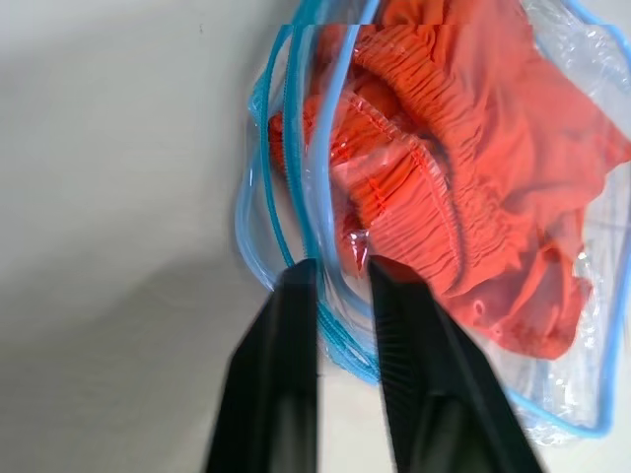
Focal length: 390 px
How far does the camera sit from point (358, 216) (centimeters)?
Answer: Depth: 11.7 centimeters.
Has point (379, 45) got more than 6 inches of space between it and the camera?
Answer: no
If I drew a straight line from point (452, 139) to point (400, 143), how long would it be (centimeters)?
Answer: It comes to 2.2 centimeters.
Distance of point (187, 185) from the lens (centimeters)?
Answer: 11.8 centimeters or so.
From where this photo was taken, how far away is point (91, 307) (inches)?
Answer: I'd say 3.8 inches.
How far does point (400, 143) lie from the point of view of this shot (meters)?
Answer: Approximately 0.117 meters.
